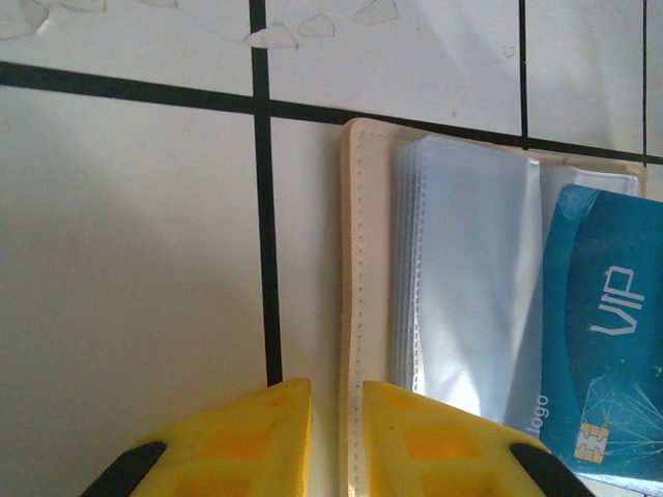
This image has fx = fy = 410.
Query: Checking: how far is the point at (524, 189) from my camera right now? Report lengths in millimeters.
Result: 126 millimeters
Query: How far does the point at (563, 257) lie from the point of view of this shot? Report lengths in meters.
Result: 0.132 meters
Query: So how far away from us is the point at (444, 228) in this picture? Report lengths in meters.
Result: 0.106 meters
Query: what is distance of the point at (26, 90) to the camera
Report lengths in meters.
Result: 0.068 meters
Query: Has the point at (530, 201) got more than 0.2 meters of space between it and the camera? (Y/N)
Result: N
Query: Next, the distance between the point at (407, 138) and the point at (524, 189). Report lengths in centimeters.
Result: 4.4 centimeters
